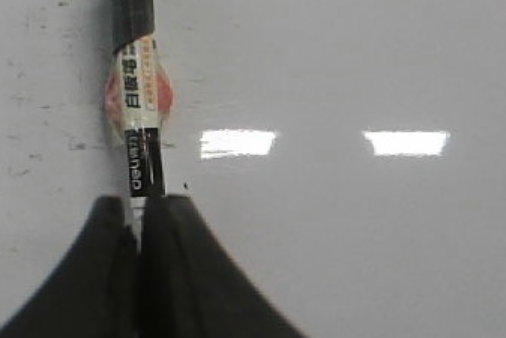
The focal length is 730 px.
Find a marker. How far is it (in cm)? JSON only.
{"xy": [137, 90], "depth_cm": 30.7}
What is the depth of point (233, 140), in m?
0.33
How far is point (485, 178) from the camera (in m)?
0.33
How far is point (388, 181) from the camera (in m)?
0.33
